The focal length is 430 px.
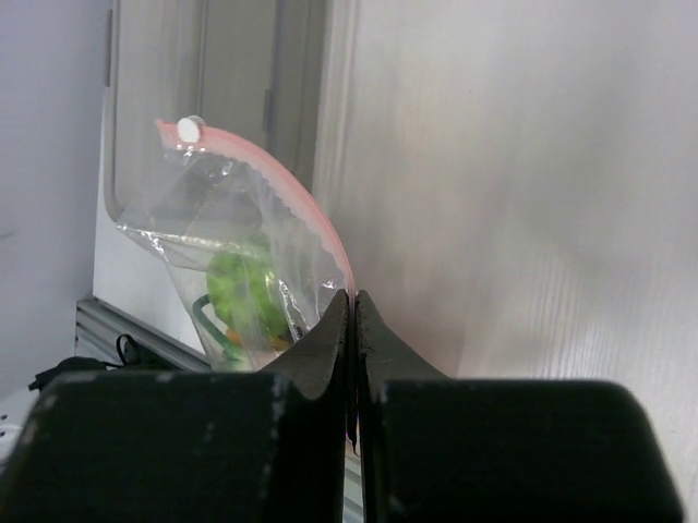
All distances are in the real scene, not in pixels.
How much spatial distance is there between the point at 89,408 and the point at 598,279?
12.74 inches

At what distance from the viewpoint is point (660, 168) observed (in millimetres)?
274

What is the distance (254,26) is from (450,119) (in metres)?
0.29

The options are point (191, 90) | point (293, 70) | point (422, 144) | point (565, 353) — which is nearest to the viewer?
point (565, 353)

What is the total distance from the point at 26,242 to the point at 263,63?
548 mm

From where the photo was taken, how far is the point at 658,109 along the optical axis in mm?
276

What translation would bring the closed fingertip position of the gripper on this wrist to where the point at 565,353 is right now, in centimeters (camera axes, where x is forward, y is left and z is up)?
(15.7, -15.4, -4.8)

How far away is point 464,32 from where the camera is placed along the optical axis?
14.00 inches

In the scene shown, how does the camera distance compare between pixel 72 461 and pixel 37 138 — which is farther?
pixel 37 138

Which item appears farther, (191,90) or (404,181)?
(191,90)

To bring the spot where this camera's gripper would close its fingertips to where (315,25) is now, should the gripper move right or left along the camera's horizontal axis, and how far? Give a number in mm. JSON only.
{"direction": "left", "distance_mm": 40}

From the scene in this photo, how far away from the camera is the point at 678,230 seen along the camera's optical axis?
0.879 ft

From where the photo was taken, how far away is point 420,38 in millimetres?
379

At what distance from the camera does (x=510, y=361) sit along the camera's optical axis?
0.33m

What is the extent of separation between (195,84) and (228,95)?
7.6cm

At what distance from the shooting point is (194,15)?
571mm

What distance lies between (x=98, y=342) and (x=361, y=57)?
66.5 cm

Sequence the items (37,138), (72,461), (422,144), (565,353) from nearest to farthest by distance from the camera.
1. (72,461)
2. (565,353)
3. (422,144)
4. (37,138)

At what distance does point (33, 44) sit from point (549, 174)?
0.80 meters

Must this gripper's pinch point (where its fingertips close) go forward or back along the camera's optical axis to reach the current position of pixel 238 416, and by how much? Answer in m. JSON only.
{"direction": "back", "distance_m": 0.117}

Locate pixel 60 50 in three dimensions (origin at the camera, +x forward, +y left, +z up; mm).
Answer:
(698, 486, 354)

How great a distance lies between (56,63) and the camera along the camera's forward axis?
69.9 cm

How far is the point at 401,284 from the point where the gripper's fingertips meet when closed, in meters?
0.24

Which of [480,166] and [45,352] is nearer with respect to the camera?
[480,166]

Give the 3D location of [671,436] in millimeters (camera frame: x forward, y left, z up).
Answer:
(269, -202, -110)

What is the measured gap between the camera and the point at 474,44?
0.35 metres

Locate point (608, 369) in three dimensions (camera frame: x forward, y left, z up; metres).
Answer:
(0.290, -0.174, -0.073)
